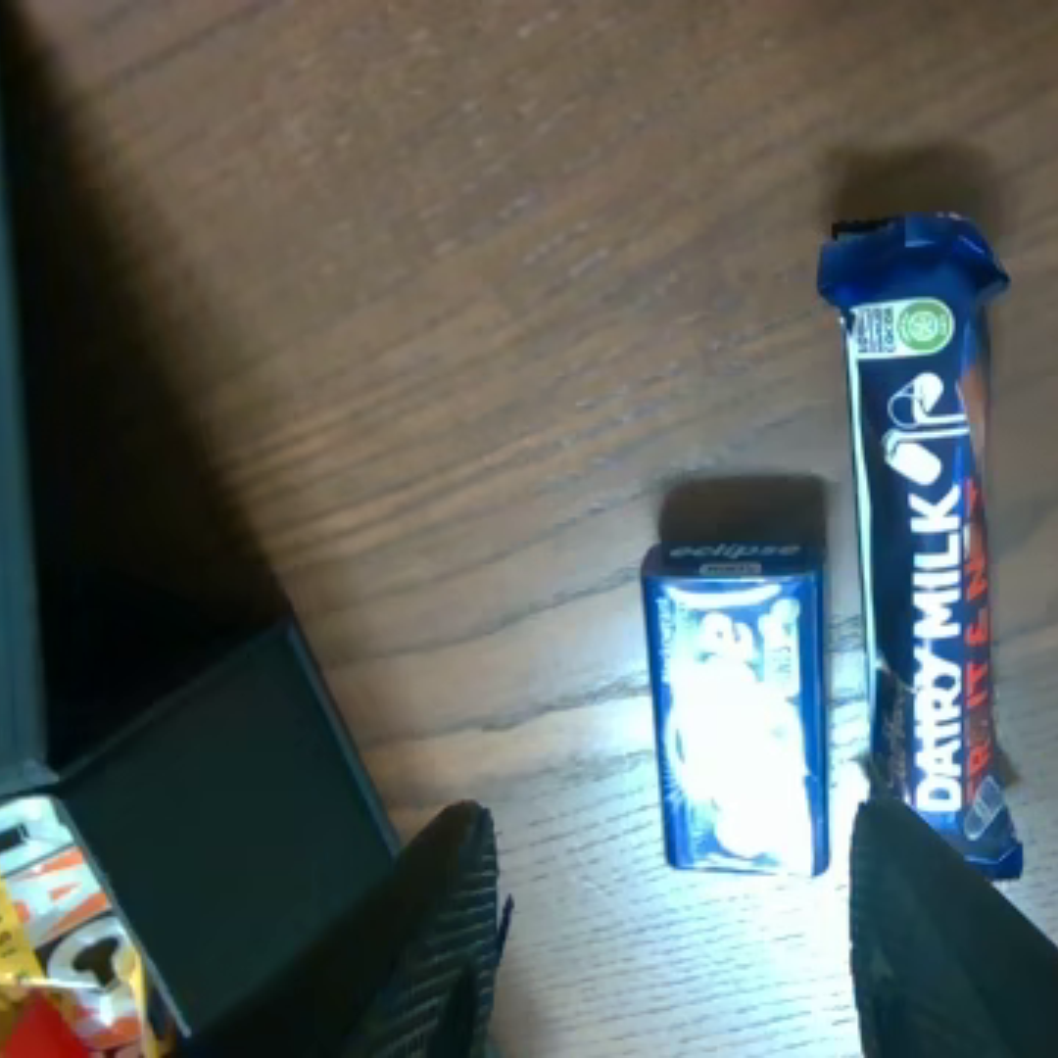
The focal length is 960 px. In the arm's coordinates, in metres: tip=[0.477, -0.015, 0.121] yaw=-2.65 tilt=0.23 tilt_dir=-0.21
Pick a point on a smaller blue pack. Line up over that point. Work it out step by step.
Smaller blue pack: at (733, 592)
Spot straight below the gripper: (763, 521)
Offset right in the image ≈ -0.004 m
Offset up in the image ≈ -0.010 m
Image right, in the arm's axes = (cos(yaw), sin(yaw)) = (cos(-2.65), sin(-2.65)) = (-0.882, -0.472)
Image up, in the arm's axes = (-sin(yaw), cos(yaw)) = (0.472, -0.882)
Move = offset right × image right + offset up × image up = -0.004 × (-0.882, -0.472) + (-0.010) × (0.472, -0.882) = (-0.001, 0.011) m
Target = tip + move = (0.477, -0.015) + (-0.001, 0.011) = (0.476, -0.004) m
Length of the move = √((-0.001)² + 0.011²) = 0.011 m
Lined up before moving (within 0.02 m)? 0.011 < 0.02, so yes
